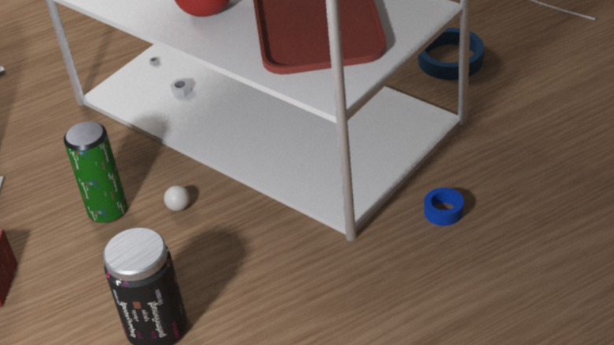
What's the depth to the can near 96,171? Measure in centimeters.
The can near 96,171 is at a depth of 126 cm.

Give me the depth of the tray near 305,25. Measure in centimeters.
The depth at the tray near 305,25 is 128 cm.

does the point at 399,100 sit further than 300 cm away from the lens
No.

Is it more than 260 cm from the camera to the nut near 180,88?
No.

Judging from the image, how far is the can near 96,171 from the tray near 305,25? Measure in centimeters.
As the crow flies, the can near 96,171 to the tray near 305,25 is 32 cm.

How far is the nut near 180,88 from the point at 178,69? Measure in centimeters.
The vector from the nut near 180,88 to the point at 178,69 has a length of 7 cm.

how about the point at 178,69, is it farther than 300 cm from the camera
No.

